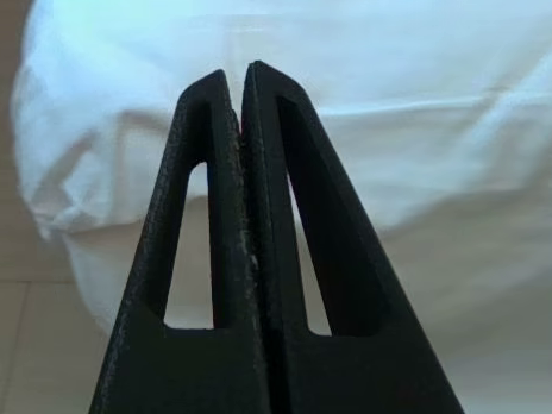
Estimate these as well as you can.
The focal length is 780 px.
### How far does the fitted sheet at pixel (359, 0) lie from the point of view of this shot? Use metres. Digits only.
0.405

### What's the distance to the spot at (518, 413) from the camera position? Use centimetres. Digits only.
50.7

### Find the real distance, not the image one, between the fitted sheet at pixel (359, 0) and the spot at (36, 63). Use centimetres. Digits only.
17.5

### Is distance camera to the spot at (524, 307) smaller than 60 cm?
yep

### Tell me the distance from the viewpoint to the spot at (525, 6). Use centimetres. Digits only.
40.3

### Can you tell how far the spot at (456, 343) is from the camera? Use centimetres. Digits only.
46.7

